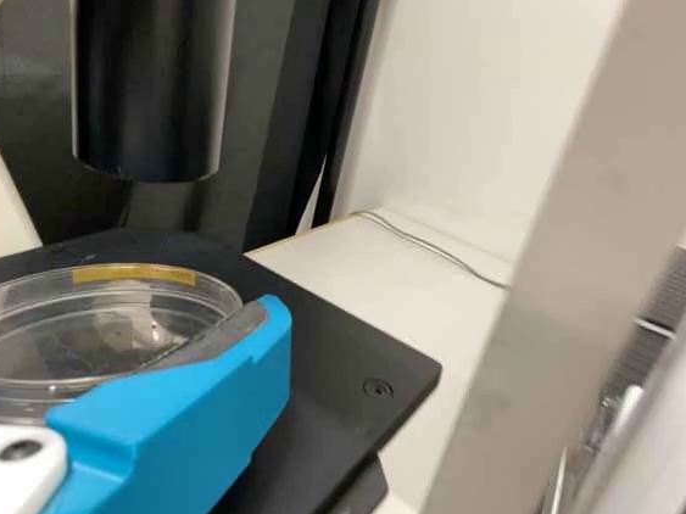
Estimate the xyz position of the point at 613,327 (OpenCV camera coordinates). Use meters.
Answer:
(0.053, 0.014, 0.110)

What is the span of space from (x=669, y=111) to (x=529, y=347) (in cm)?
5.3

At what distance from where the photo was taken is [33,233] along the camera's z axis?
0.859 ft

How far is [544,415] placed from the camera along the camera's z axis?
0.400ft

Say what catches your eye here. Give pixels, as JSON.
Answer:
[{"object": "clear petri dish", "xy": [62, 345]}, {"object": "black stage", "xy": [343, 362]}]

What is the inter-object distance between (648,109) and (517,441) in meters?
0.075

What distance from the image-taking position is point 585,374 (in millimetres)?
115

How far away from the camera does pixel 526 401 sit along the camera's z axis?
12.3cm

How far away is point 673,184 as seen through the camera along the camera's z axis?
0.324 feet

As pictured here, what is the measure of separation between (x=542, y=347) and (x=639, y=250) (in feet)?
0.092

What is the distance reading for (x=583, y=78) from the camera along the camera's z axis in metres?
0.667

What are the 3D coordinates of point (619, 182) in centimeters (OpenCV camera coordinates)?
(5.1, -1.4, 10.3)

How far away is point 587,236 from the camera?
0.356 feet

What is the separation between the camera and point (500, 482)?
132 mm
